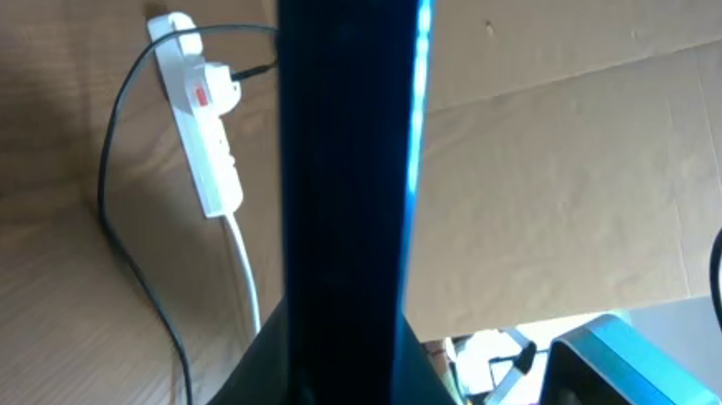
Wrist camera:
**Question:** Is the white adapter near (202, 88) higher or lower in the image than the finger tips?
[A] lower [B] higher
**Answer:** [B] higher

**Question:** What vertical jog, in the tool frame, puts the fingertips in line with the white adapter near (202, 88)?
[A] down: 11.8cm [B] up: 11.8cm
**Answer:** [A] down: 11.8cm

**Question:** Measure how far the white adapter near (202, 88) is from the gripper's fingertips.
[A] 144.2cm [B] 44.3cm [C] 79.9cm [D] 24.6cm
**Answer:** [B] 44.3cm

